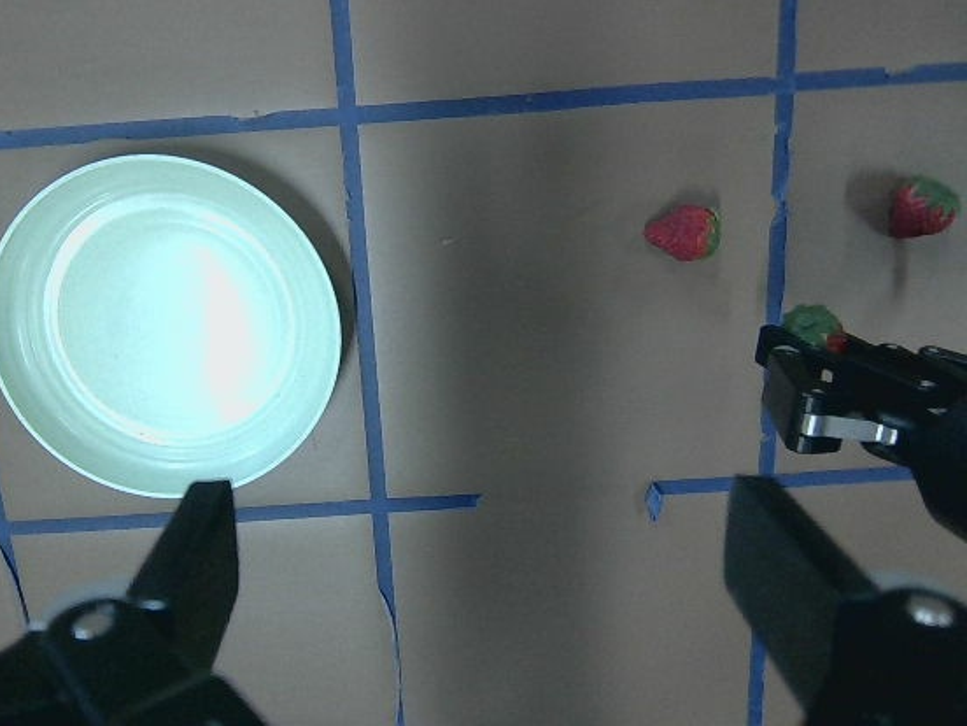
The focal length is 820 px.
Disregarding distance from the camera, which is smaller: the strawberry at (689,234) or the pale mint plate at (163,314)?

the strawberry

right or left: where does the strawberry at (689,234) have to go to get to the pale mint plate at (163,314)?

left

